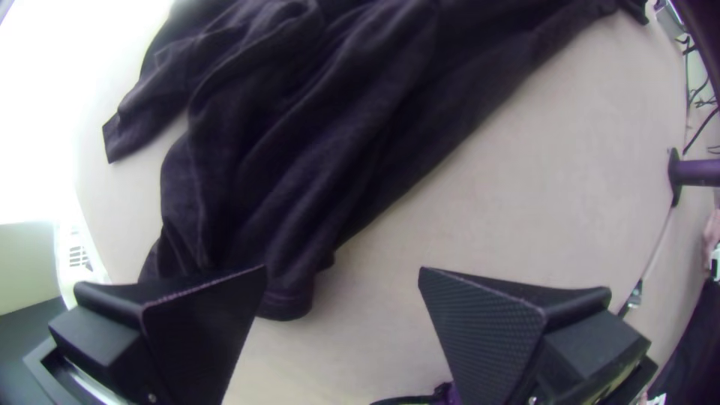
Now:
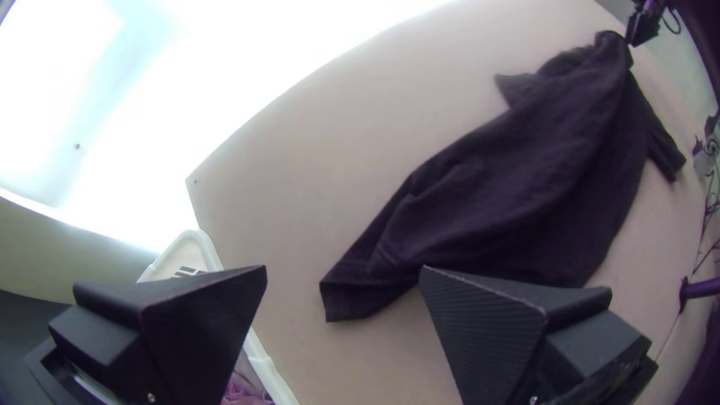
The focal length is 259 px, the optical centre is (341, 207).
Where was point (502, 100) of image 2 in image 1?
out of view
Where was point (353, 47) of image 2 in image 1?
out of view
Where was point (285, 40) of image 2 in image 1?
out of view
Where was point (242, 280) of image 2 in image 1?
on the gripper
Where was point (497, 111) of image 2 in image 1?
out of view
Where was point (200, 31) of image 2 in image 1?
out of view
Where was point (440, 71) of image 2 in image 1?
out of view
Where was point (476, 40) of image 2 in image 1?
out of view
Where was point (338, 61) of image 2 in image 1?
out of view
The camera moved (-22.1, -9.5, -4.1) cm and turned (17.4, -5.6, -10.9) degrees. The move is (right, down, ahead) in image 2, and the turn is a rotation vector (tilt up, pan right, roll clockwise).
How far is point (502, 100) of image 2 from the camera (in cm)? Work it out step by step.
Match in image 1: out of view, so can't triangulate
Estimated depth: about 28.6 cm
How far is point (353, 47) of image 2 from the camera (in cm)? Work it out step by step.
Match in image 1: out of view, so can't triangulate
Estimated depth: about 38.1 cm
